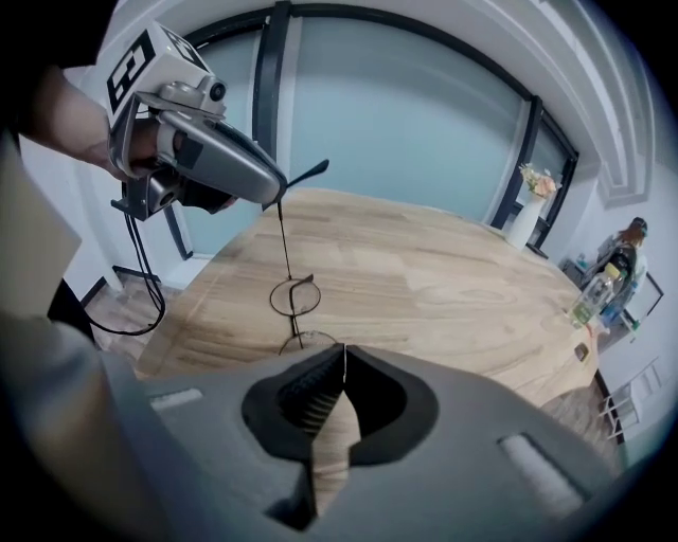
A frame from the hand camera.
> I need to know: is the surface at (x=341, y=168) nearer the camera than the surface at (x=288, y=221) is?
no
> Is the surface at (x=297, y=333) in excess of 12 inches from the lens?
no
> Tell me: the surface at (x=328, y=257) or the surface at (x=253, y=169), which is nearer the camera?
the surface at (x=253, y=169)
> What's the camera depth reading for the surface at (x=377, y=196)?
approx. 39.1 inches
> Tell me the distance from the viewpoint to the surface at (x=238, y=257).
approx. 8.4 inches
